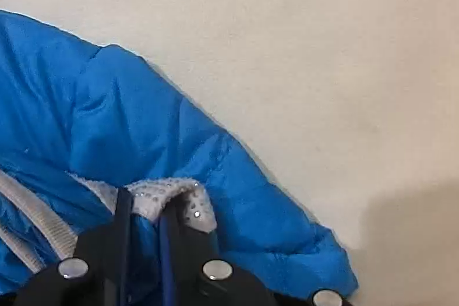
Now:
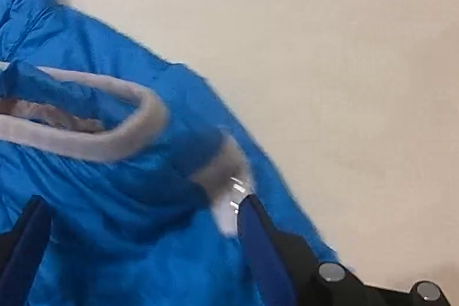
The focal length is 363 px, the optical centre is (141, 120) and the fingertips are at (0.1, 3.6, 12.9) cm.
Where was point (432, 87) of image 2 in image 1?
[419, 17]
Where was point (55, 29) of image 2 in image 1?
out of view
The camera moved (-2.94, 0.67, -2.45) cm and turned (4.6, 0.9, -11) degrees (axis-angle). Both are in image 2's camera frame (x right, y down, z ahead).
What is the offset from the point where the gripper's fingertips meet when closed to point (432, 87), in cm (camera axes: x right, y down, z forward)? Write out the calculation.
Same point in image 1: (419, 17)
Lens distortion: too large to triangulate
Depth by eye ≈ 16.2 cm
Right of the camera ≈ 17.3 cm
Down from the camera ≈ -2.0 cm
Offset = (right, down, depth) - fingertips = (17.3, -2.0, 16.2) - (0.1, 3.6, 12.9) = (17.2, -5.6, 3.3) cm
Between the fingers? no
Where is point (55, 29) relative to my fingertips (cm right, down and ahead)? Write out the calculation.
Same point in image 1: out of view, so can't triangulate
Depth by eye ≈ 19.0 cm
Right of the camera ≈ -4.7 cm
Down from the camera ≈ -5.0 cm
Offset = (right, down, depth) - fingertips = (-4.7, -5.0, 19.0) - (0.1, 3.6, 12.9) = (-4.8, -8.6, 6.1) cm
Between the fingers? no
